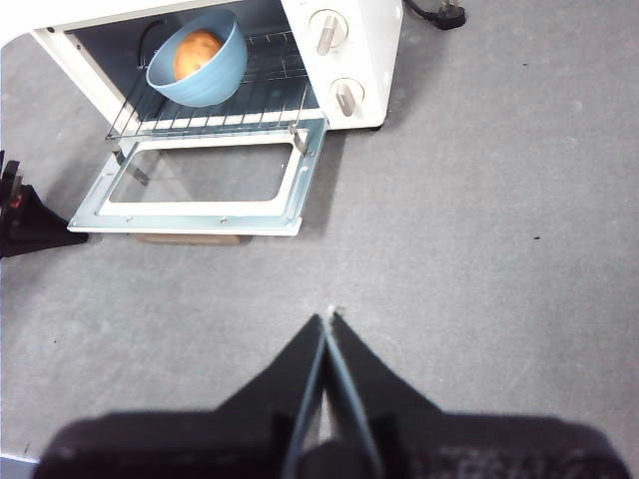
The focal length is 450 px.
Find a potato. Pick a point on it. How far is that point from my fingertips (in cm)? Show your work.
Where the fingertips would meet: pixel (327, 324), depth: about 13.4 cm
Potato: pixel (198, 52), depth: about 48.8 cm
Ahead = object depth - fingertip depth = 48.8 - 13.4 = 35.4 cm
Right of the fingertips: about -13.9 cm
Down from the fingertips: about -22.6 cm
Straight-line distance = sqrt(ahead^2 + right^2 + down^2) = sqrt(35.4^2 + (-13.9)^2 + (-22.6)^2) = 44.2 cm
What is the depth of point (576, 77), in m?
0.509
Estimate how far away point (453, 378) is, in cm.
37.2
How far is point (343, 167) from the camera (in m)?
0.528
